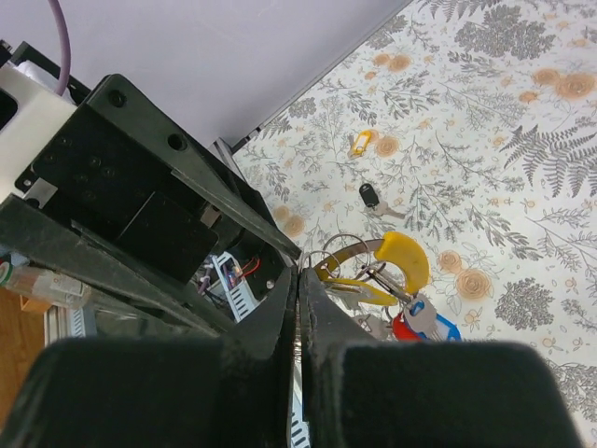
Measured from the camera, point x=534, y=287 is 420 millimetres away.
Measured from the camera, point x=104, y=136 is 177 millimetres away.
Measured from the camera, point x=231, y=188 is 207 millimetres away.
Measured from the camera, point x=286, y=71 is 773 millimetres away.
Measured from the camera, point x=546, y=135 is 485 millimetres away.
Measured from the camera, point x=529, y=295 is 420 millimetres away.
